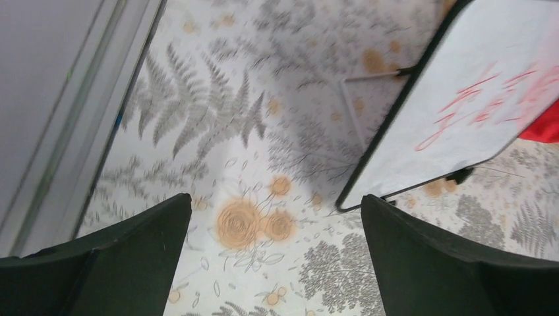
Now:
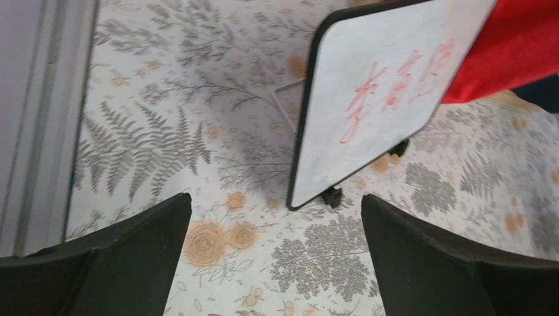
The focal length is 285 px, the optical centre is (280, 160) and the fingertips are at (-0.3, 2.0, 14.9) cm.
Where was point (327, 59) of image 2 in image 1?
[454, 39]
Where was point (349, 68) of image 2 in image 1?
[466, 60]
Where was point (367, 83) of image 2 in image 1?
[472, 87]
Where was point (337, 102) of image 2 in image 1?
[436, 99]
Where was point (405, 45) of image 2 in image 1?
[528, 52]
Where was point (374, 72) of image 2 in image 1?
[485, 75]
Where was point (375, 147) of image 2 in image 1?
[441, 165]
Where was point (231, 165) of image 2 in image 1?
[283, 147]
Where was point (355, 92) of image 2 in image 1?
[457, 93]
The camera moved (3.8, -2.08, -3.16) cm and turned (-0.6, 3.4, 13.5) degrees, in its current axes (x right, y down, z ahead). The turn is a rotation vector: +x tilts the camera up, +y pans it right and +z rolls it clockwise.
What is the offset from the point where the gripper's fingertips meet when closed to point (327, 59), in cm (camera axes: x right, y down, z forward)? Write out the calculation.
Same point in image 1: (454, 39)
Lens distortion: small
With the camera's turn undone = (454, 39) rotated by (0.6, -3.4, -13.5) degrees = (400, 5)
Shift in x = 400 - 327 = 73 px
Pixels from centre = 400 - 280 = 120 px
Depth = (focal length × move right - pixels from centre × move ahead) / shift = (285 × 3.8 - 120 × (-3.16)) / 73 = (1083 - (-379.2)) / 73 = 1462.2 / 73 = 20.0 cm
Right of the camera = (x - centre x) × depth / focal length = (327 - 280) × 20.0 / 285 = 3.3 cm
Down from the camera = (y - centre y) × depth / focal length = (59 - 160) × 20.0 / 285 = -7.1 cm
From the fingertips = (right, down, depth) - fingertips = (3.3, -7.1, 20.0) - (-0.3, 2.0, 14.9) = (3.6, -9.1, 5.1) cm
Between the fingers? no
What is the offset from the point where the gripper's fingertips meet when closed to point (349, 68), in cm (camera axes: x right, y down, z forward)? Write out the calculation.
Same point in image 1: (466, 60)
Lens distortion: small
With the camera's turn undone = (466, 60) rotated by (0.6, -3.4, -13.5) degrees = (416, 22)
Shift in x = 416 - 349 = 67 px
Pixels from centre = 416 - 280 = 136 px
Depth = (focal length × move right - pixels from centre × move ahead) / shift = (285 × 3.8 - 136 × (-3.16)) / 67 = (1083 - (-429.76)) / 67 = 1512.76 / 67 = 22.6 cm
Right of the camera = (x - centre x) × depth / focal length = (349 - 280) × 22.6 / 285 = 5.5 cm
Down from the camera = (y - centre y) × depth / focal length = (68 - 160) × 22.6 / 285 = -7.3 cm
From the fingertips = (right, down, depth) - fingertips = (5.5, -7.3, 22.6) - (-0.3, 2.0, 14.9) = (5.8, -9.3, 7.7) cm
Between the fingers? no
